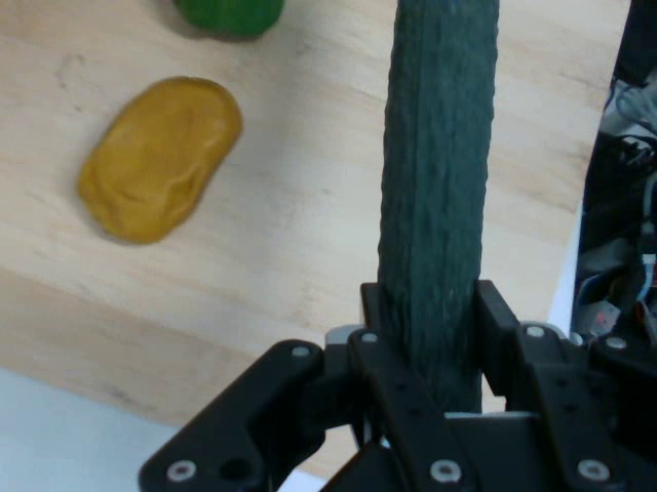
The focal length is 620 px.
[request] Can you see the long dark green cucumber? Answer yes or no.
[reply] Yes
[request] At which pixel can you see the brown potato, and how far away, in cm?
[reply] (x=159, y=156), 29.7cm
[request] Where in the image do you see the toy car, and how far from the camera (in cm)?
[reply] Not visible
